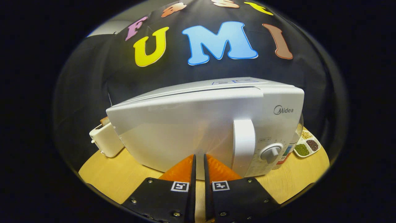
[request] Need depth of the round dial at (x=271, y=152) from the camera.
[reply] Looks like 4.5 in.
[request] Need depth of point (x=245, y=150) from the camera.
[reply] Looks like 3.4 in.
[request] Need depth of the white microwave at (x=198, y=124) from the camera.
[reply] Looks like 4.6 in.
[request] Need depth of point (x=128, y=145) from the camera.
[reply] Looks like 8.1 in.
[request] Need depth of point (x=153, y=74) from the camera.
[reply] Looks like 20.3 in.
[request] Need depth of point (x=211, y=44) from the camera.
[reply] Looks like 14.6 in.
